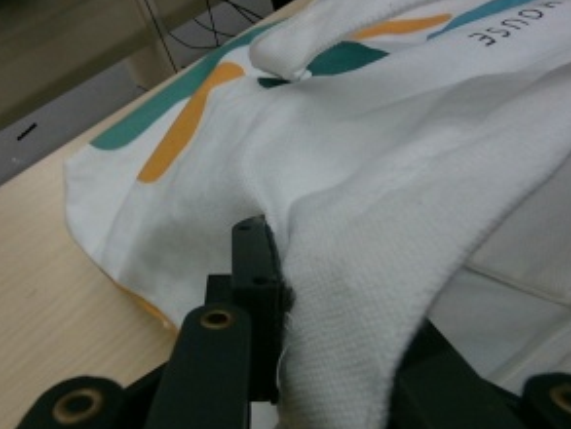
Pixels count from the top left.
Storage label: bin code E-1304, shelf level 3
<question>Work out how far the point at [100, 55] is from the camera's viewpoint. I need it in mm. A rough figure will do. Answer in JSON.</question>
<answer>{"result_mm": 1551}</answer>
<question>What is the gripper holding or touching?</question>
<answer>A white woven fabric item</answer>
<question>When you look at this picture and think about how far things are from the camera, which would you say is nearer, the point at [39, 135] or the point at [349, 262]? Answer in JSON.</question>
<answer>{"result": "point at [349, 262]"}</answer>
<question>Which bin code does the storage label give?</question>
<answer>The bin code on the label is E-1304.</answer>
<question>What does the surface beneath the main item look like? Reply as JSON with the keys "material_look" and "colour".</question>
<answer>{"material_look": "wood grain", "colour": "light tan"}</answer>
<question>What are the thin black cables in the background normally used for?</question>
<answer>They are normally used to carry electrical power or signals between devices.</answer>
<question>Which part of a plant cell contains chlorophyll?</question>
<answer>The chloroplasts</answer>
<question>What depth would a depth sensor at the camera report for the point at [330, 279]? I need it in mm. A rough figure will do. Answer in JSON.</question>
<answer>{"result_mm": 78}</answer>
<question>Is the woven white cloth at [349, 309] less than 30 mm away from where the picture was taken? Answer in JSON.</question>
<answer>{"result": false}</answer>
